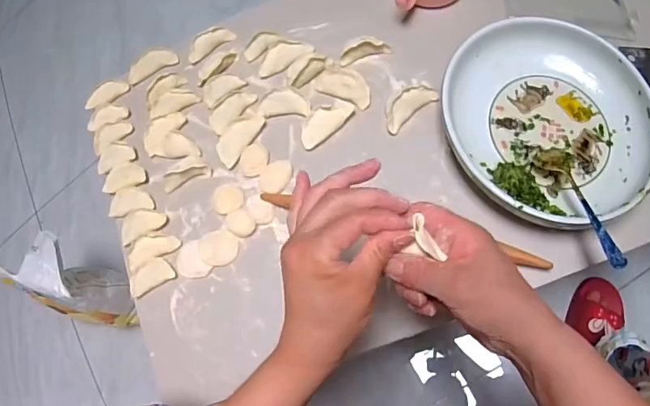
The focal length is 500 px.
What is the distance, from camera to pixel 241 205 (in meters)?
0.568

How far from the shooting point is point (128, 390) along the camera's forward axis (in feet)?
2.984

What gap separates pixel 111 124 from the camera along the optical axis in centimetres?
64.5

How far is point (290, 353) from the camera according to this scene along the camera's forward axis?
0.321m

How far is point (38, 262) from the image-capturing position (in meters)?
0.685

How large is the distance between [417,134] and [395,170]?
4.8cm

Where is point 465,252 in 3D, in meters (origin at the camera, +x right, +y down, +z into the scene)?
(0.094, 0.030, 0.324)

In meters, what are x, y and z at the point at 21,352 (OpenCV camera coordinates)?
(-0.708, 0.316, 0.973)

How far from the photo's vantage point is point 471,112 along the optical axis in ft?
1.738

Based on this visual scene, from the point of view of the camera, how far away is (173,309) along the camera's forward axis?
1.806 ft

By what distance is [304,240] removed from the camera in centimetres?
32.3

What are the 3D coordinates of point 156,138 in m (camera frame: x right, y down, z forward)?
(-0.211, -0.089, 0.615)

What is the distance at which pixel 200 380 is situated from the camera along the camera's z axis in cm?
52.9
